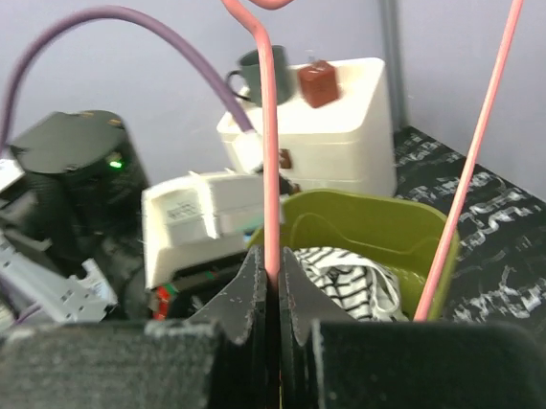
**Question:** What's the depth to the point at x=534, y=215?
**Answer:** 66.1 centimeters

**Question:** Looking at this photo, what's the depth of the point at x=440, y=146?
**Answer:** 88.1 centimeters

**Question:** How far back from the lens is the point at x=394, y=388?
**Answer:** 3.0 centimeters

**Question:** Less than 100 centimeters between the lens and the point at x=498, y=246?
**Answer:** yes

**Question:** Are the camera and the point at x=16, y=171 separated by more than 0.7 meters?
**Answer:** no

